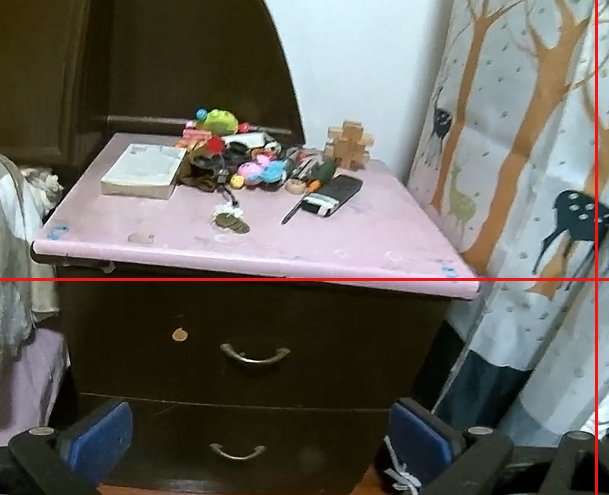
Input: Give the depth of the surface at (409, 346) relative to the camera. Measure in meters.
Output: about 0.548m
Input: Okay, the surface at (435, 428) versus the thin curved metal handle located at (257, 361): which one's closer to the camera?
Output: the surface at (435, 428)
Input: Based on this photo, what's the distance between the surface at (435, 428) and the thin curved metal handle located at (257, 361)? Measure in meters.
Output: about 0.422m
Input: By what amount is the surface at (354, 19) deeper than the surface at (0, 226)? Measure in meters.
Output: about 0.268m
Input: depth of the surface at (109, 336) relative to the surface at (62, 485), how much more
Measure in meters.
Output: about 0.412m
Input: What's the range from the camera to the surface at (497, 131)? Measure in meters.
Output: about 0.492m
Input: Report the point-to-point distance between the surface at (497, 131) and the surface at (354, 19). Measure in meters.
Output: about 0.349m
